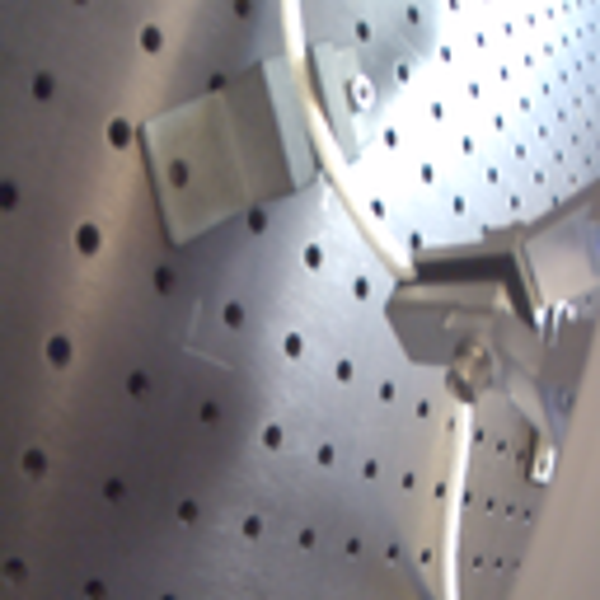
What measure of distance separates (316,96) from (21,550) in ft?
0.429

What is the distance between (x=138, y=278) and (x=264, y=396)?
52mm

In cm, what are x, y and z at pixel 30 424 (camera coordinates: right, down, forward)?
(-7.4, 2.5, 11.8)

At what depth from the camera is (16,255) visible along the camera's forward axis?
11.5 cm

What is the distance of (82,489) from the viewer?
0.416 feet

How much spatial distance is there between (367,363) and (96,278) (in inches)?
4.17

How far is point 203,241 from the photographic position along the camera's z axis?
0.489 ft

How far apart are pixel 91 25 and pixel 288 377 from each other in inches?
4.19

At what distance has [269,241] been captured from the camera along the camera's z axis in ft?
0.535

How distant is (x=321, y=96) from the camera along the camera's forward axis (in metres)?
0.141

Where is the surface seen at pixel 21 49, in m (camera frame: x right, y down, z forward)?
(-0.077, -0.052, 0.113)

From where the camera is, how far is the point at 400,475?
0.673ft

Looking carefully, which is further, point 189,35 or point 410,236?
point 410,236

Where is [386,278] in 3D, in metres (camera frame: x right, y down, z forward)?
(0.033, -0.007, 0.197)

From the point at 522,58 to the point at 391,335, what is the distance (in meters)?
0.171

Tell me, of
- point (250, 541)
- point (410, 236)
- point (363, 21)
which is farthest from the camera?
point (410, 236)

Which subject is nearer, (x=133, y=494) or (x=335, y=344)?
(x=133, y=494)

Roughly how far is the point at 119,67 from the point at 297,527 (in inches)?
5.16

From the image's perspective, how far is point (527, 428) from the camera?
27.5 centimetres

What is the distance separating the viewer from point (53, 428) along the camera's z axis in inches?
4.81

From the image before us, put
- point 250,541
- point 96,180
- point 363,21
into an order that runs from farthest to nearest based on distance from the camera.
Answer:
point 363,21, point 250,541, point 96,180

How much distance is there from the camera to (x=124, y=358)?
134mm

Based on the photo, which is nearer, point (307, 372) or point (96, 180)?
point (96, 180)
